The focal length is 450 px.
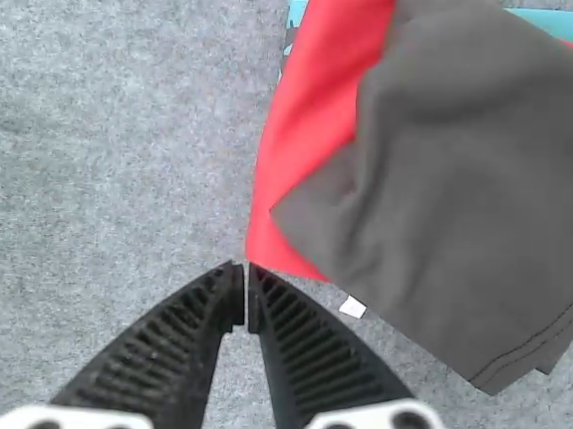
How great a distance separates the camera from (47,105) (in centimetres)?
23.9

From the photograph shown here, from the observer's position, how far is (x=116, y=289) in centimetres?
26.1

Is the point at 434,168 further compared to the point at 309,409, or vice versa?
the point at 434,168

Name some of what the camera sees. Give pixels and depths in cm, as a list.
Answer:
- teal shirt (297, 13): 22.5 cm
- red shirt (305, 131): 21.8 cm
- dark grey shirt (473, 181): 20.8 cm

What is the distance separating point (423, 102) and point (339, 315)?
5.38 inches

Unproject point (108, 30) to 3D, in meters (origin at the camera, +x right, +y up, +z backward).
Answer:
(-0.093, 0.096, -0.233)

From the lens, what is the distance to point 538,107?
0.665 ft

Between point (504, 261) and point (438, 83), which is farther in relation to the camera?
point (504, 261)

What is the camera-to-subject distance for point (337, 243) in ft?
0.68

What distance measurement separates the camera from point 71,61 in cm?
23.5

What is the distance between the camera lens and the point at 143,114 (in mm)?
242

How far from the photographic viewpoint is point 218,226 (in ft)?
0.84

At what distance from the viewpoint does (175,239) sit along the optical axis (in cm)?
25.7

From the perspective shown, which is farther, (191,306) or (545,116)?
(545,116)

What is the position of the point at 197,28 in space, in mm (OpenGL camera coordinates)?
(-46, 97, -235)

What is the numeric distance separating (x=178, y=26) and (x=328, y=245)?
0.14m

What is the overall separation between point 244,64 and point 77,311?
0.17m

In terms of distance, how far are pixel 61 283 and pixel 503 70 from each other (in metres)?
0.25
